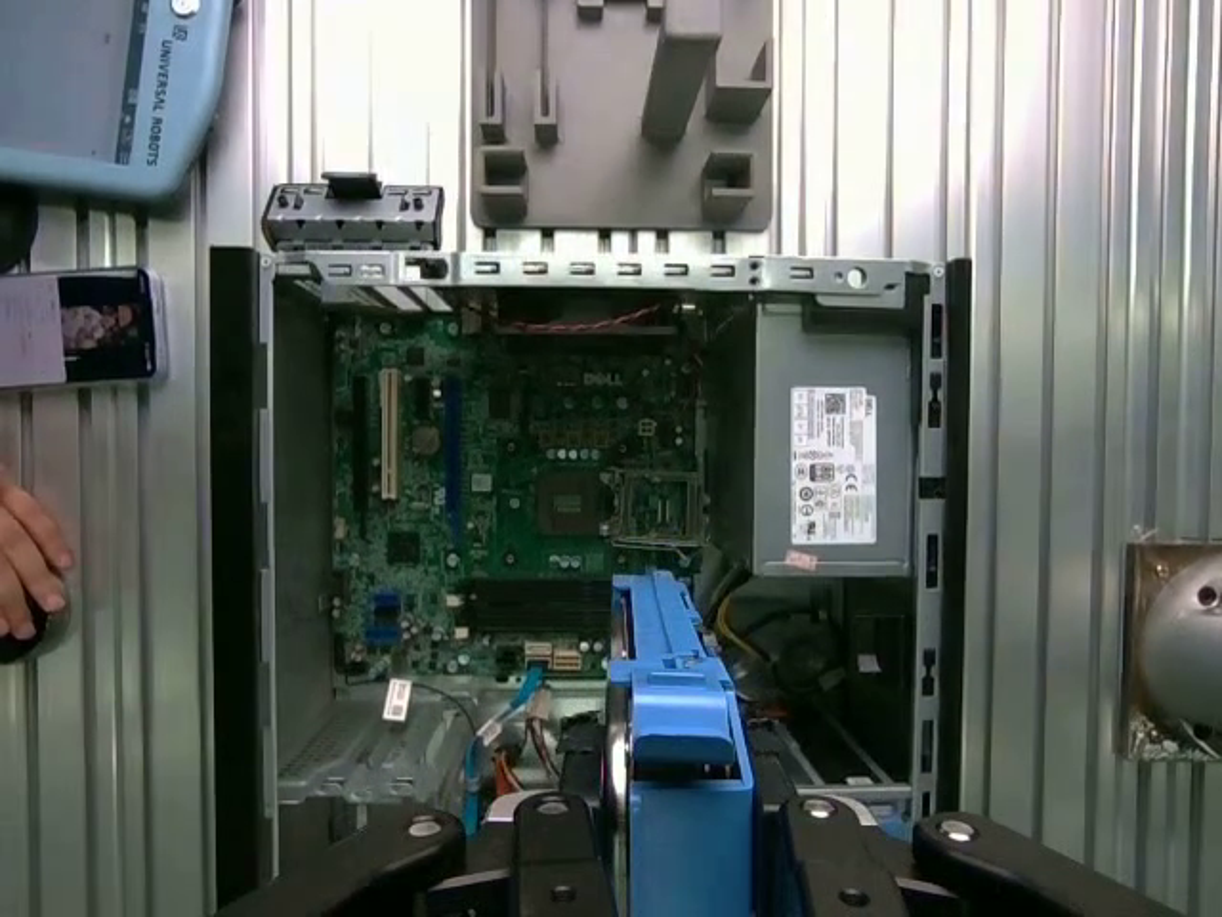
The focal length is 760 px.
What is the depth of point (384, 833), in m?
0.105
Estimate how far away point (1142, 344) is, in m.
0.539
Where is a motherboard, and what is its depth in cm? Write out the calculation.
Position in the image: (516, 467)
Edges: (335, 496), (701, 496)
Size in the image = 701 - 335 = 366 px
True size ≈ 24.6 cm
Depth = focal length * true size / size in the image = 760 * 24.6 / 366 = 51.1 cm
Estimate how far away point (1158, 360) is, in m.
0.540
